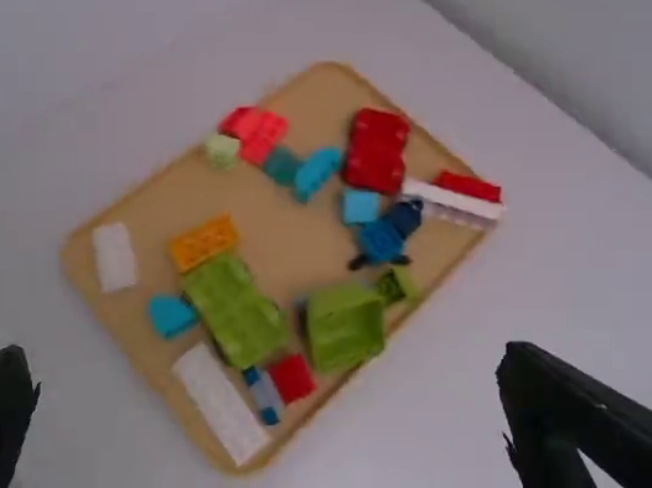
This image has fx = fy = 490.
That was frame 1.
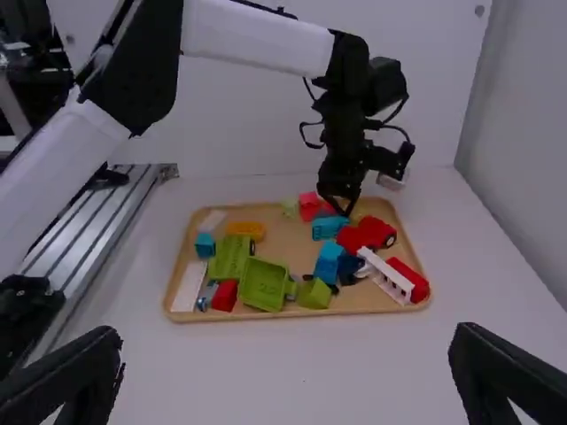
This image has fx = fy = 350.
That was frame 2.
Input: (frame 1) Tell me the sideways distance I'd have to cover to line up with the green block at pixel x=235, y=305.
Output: 28 millimeters left.
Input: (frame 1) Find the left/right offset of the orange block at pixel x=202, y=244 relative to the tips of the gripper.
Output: 58 millimeters left.
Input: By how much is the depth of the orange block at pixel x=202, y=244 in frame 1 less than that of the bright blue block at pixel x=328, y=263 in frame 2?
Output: 70 millimeters.
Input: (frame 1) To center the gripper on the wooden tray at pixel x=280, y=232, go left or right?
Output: Right.
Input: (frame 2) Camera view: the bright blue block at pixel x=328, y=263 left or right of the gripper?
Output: Right.
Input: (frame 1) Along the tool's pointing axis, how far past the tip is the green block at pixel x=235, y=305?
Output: 265 millimeters.
